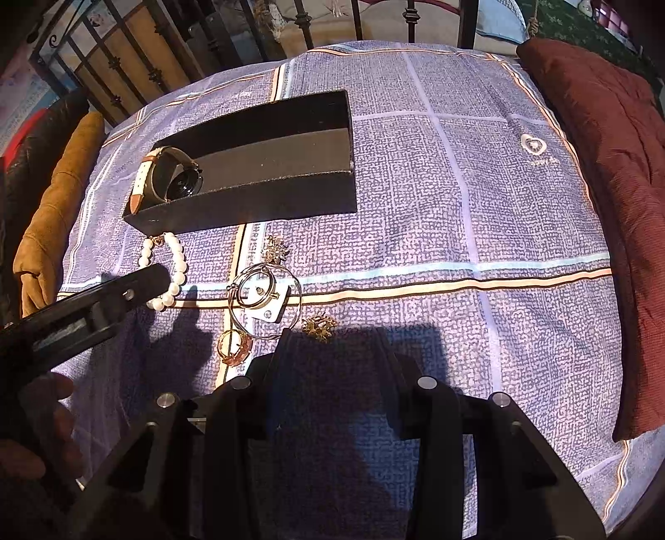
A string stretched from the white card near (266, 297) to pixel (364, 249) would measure seven centimetres.
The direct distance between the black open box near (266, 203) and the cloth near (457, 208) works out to thirteen centimetres.
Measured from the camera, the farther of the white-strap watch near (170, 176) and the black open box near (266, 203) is the white-strap watch.
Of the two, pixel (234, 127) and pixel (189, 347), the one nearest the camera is pixel (189, 347).
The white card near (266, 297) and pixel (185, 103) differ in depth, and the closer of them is the white card near (266, 297).
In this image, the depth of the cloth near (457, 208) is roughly sixteen centimetres.
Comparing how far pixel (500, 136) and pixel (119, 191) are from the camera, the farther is pixel (119, 191).
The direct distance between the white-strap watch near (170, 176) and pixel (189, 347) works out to eighteen centimetres.
